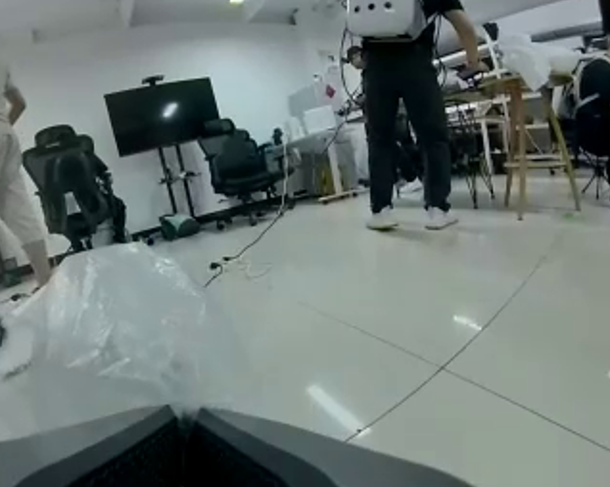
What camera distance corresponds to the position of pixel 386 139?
5.165ft

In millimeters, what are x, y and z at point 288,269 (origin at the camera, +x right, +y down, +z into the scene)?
(-67, 110, 1271)

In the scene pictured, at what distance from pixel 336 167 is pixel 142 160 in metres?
2.192

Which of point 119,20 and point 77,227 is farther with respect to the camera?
point 119,20

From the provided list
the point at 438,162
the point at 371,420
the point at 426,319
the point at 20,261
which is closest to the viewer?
the point at 371,420

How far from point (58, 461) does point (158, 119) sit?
3.318m

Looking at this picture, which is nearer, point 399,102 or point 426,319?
point 426,319

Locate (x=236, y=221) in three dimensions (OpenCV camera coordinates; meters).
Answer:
(-0.716, -0.247, 3.096)

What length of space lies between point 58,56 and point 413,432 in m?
4.231

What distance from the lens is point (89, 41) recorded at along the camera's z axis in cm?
246.4

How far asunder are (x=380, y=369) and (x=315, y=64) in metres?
4.731

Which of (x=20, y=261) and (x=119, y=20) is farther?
(x=119, y=20)

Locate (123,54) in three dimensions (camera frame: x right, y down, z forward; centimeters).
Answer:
(-194.9, -239.1, 273.0)

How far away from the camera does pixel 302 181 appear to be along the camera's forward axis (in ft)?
13.834

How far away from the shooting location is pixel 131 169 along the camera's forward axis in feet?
9.332

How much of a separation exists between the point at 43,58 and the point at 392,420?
13.911 feet

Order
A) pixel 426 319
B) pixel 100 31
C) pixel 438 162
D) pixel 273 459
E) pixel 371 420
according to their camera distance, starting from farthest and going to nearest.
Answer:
pixel 100 31 → pixel 438 162 → pixel 426 319 → pixel 371 420 → pixel 273 459

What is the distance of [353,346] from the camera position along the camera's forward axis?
2.161 ft

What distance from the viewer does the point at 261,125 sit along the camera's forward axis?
3.857 meters

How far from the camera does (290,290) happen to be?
3.386 ft

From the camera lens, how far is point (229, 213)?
329.1cm

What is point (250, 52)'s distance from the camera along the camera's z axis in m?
3.733

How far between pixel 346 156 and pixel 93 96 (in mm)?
3213
